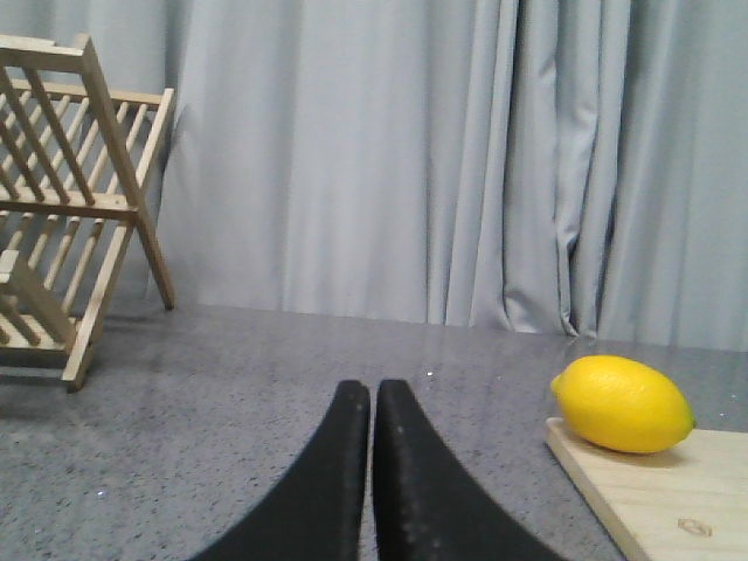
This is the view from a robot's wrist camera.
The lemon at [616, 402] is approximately 6.1 cm in width.
